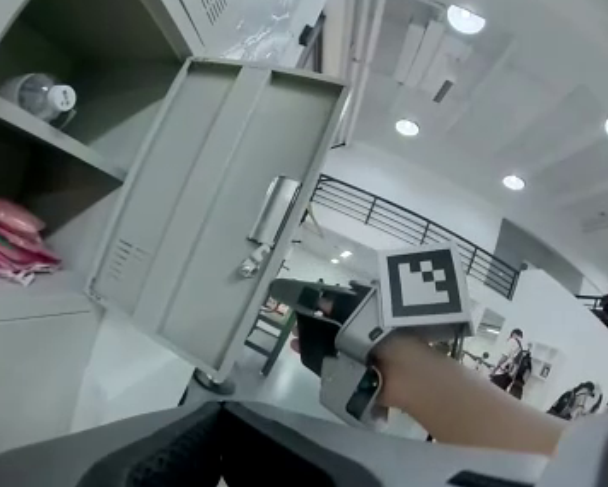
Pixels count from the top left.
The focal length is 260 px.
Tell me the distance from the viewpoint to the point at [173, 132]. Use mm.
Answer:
334
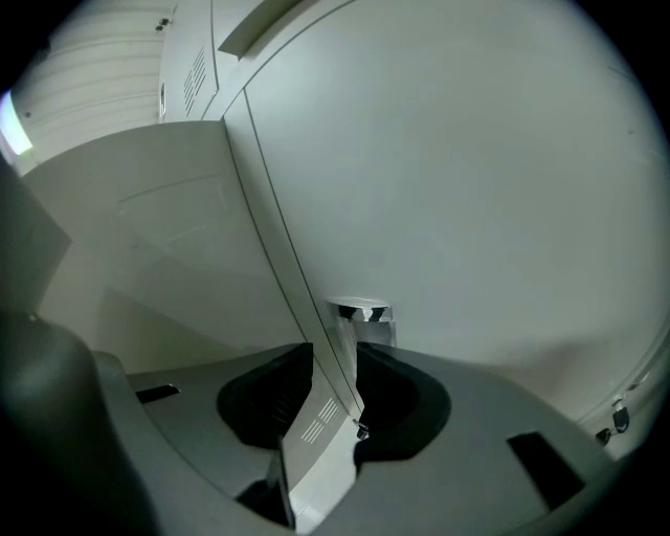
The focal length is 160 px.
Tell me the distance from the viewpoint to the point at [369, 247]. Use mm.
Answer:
68
